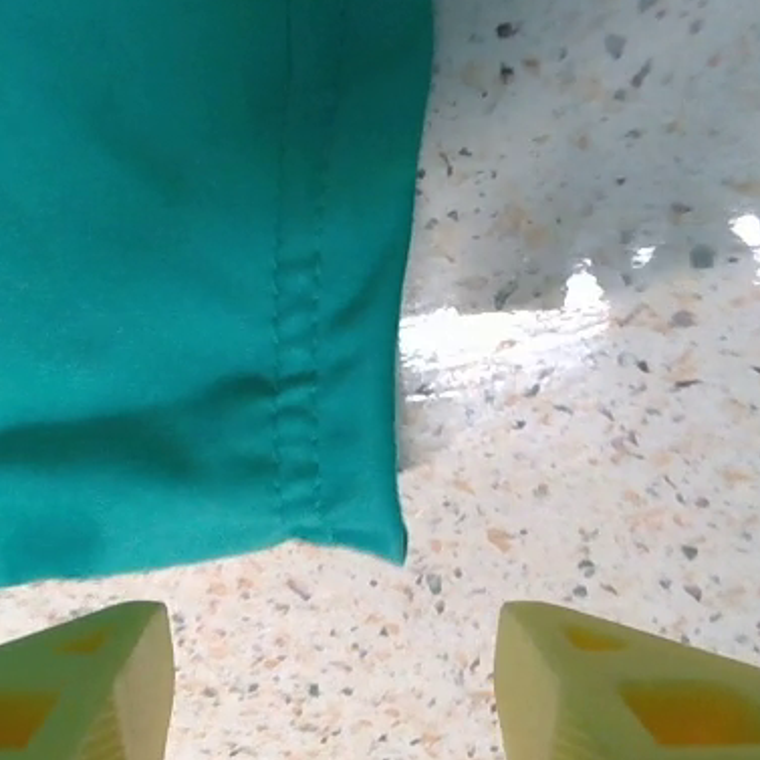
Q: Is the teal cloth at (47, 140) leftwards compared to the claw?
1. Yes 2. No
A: 1
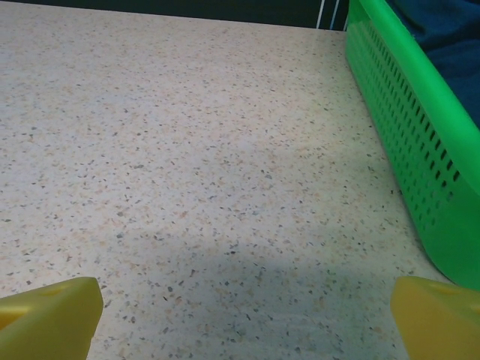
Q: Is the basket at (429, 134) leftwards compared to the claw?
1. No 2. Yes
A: 1
